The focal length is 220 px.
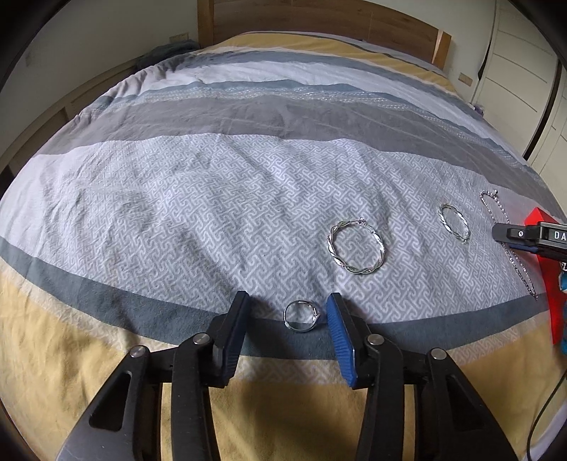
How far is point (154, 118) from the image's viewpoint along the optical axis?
238mm

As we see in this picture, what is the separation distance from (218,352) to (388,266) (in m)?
0.108

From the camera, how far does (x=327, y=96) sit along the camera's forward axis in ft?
1.002

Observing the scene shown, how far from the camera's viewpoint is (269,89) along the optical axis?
319 mm

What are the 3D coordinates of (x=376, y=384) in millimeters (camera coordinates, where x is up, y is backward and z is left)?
(-44, -53, -27)

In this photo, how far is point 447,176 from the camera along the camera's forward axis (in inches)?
7.69

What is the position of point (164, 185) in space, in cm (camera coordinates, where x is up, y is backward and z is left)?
(4.7, -15.7, 10.3)

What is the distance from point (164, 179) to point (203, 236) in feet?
0.258

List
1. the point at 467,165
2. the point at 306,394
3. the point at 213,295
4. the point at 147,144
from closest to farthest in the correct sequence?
the point at 306,394 < the point at 213,295 < the point at 147,144 < the point at 467,165

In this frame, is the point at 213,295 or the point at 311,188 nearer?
the point at 213,295

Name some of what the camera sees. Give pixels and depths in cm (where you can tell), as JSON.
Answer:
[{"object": "small hoop", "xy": [454, 222]}, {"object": "big hoop", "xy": [356, 246]}, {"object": "bed", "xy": [220, 170], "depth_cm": 17.1}, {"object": "small silver ring", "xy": [301, 316]}]

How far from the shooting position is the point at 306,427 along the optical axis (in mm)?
75

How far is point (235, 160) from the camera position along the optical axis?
0.180 metres

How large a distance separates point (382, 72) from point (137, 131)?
35.02 inches

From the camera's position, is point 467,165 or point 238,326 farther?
point 467,165

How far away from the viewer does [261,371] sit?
3.65 inches

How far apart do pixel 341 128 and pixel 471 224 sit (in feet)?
0.585

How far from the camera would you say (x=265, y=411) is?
0.080 meters
